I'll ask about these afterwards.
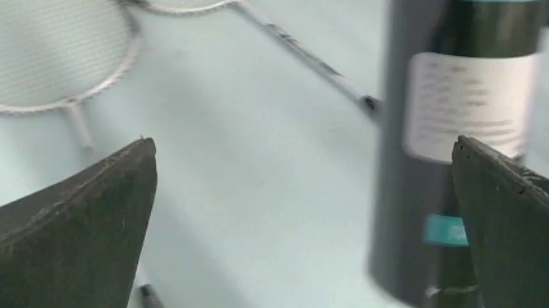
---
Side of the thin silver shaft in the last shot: right.
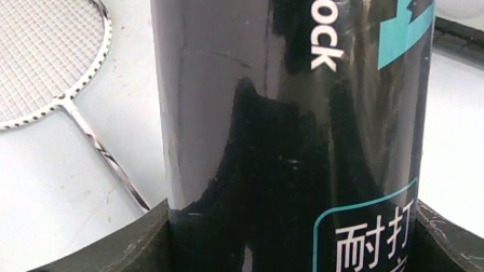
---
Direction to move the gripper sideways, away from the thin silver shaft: right.
